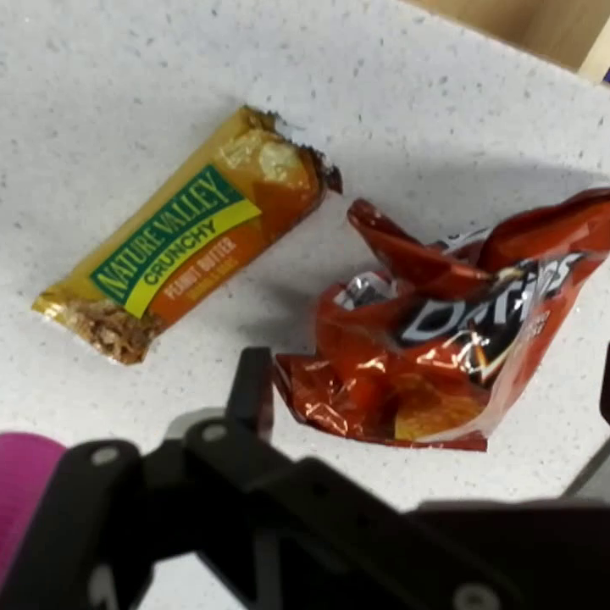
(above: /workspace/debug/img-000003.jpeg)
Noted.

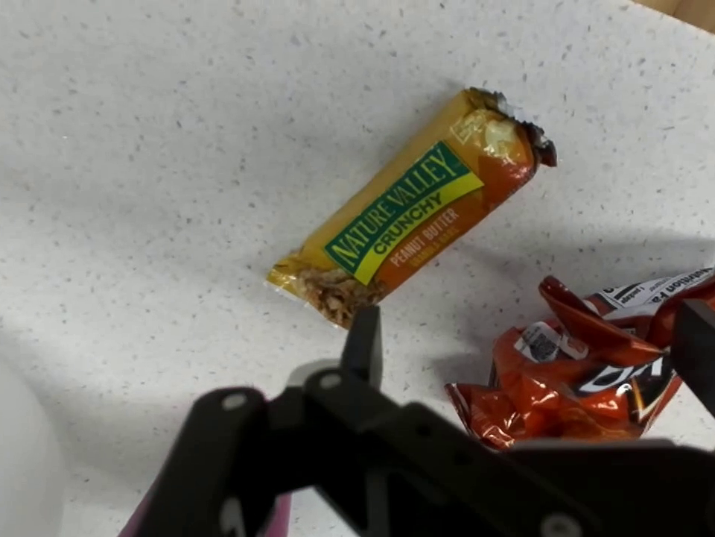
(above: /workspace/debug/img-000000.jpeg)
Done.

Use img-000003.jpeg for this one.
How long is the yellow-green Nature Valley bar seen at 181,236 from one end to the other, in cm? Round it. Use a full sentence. The overall length of the yellow-green Nature Valley bar seen at 181,236 works out to 11 cm.
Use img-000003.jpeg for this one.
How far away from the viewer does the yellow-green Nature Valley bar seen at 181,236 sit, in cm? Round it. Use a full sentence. The camera is separated from the yellow-green Nature Valley bar seen at 181,236 by 23 cm.
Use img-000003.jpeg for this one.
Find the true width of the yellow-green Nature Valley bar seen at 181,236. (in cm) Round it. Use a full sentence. For the yellow-green Nature Valley bar seen at 181,236, the width is 4 cm.
